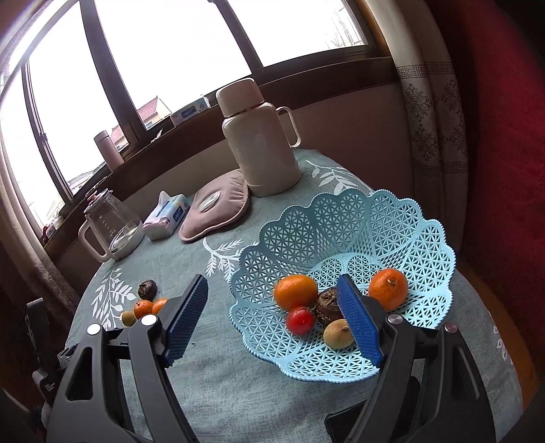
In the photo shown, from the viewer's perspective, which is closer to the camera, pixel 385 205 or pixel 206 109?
pixel 385 205

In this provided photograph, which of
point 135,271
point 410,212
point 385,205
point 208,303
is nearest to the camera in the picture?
point 410,212

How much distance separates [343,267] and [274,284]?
3.24 inches

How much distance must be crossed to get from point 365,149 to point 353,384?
2.554ft

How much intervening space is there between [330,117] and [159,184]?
2.093 ft

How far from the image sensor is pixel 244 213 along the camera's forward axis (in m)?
0.405

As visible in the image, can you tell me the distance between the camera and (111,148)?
1.849 ft

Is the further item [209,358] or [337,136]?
[337,136]

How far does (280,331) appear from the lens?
0.180 meters

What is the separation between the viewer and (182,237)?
421mm

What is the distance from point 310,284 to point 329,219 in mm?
98

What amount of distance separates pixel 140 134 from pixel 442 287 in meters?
0.957

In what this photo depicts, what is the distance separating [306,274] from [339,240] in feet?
0.198

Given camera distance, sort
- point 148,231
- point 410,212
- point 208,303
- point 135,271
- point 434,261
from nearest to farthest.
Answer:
point 434,261
point 410,212
point 208,303
point 135,271
point 148,231

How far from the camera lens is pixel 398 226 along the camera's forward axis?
0.672 ft

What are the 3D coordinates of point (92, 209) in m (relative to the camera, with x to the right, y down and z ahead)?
(-0.502, -0.040, 0.430)

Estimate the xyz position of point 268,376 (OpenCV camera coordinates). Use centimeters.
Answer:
(-0.2, 14.6, 16.2)

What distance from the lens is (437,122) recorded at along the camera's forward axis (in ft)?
1.706

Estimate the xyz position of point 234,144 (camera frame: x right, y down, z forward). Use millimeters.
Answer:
(-72, -160, 398)

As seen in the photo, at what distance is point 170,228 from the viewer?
0.476 m

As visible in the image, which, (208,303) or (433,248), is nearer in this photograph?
(433,248)

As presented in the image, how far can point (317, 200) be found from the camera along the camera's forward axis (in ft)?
0.862

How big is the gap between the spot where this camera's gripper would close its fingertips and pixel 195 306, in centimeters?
5.1

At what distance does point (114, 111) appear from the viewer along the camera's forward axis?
59.2 cm

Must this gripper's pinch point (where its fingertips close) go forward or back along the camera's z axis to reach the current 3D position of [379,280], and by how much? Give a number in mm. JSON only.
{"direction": "forward", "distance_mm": 34}

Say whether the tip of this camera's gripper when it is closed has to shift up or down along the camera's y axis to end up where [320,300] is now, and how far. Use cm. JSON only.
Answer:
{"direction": "down", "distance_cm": 3.6}

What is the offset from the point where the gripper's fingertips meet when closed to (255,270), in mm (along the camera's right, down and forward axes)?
(-18, 17, 106)
